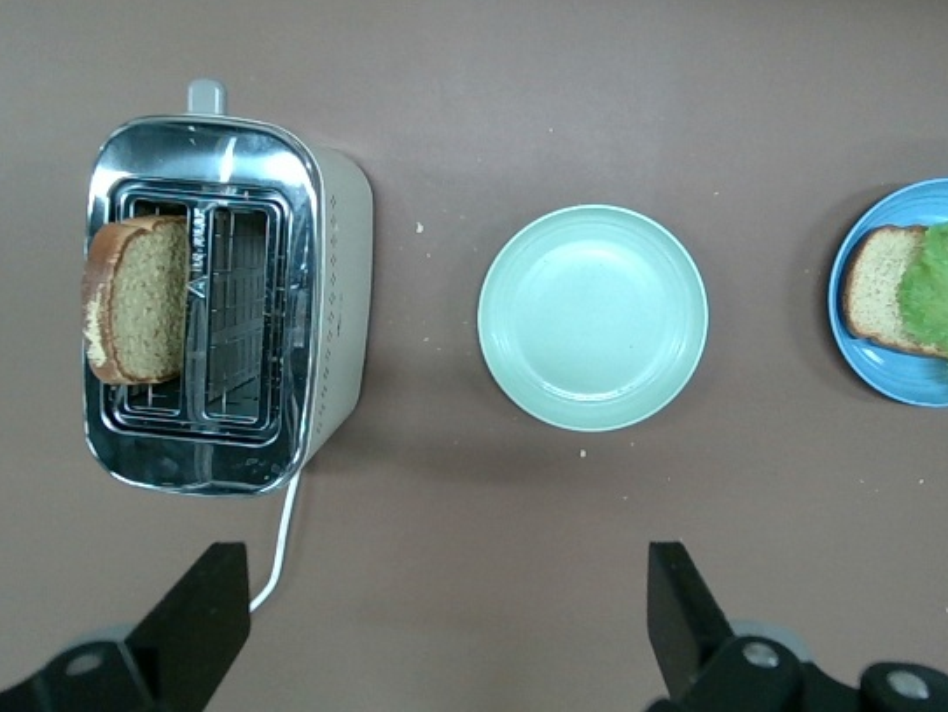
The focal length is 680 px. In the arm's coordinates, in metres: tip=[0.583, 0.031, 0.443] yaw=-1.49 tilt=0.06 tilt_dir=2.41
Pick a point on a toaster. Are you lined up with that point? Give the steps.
Toaster: at (275, 205)
Where the gripper would land: (503, 307)
Error right in the image ≈ -0.137 m
Error up in the image ≈ 0.089 m
Image right, in the arm's axes = (cos(yaw), sin(yaw)) = (cos(-1.49), sin(-1.49)) = (0.081, -0.997)
Image up, in the arm's axes = (-sin(yaw), cos(yaw)) = (0.997, 0.081)
Move = error right * image right + error up * image up = -0.137 * (0.081, -0.997) + 0.089 * (0.997, 0.081) = (0.078, 0.144) m
Target = tip + move = (0.583, 0.031) + (0.078, 0.144) = (0.661, 0.175) m
Distance to move = sqrt(0.078^2 + 0.144^2) = 0.164 m
Lined up (within 0.02 m)? 0.164 >= 0.02, so no
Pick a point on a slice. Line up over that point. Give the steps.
Slice: at (135, 273)
Where the gripper would land: (503, 307)
Error right in the image ≈ -0.216 m
Error up in the image ≈ 0.051 m
Image right, in the arm's axes = (cos(yaw), sin(yaw)) = (cos(-1.49), sin(-1.49)) = (0.081, -0.997)
Image up, in the arm's axes = (-sin(yaw), cos(yaw)) = (0.997, 0.081)
Move = error right * image right + error up * image up = -0.216 * (0.081, -0.997) + 0.051 * (0.997, 0.081) = (0.033, 0.219) m
Target = tip + move = (0.583, 0.031) + (0.033, 0.219) = (0.616, 0.250) m
Distance to move = sqrt(0.033^2 + 0.219^2) = 0.221 m
Lined up before moving (within 0.02 m)? 0.221 >= 0.02, so no
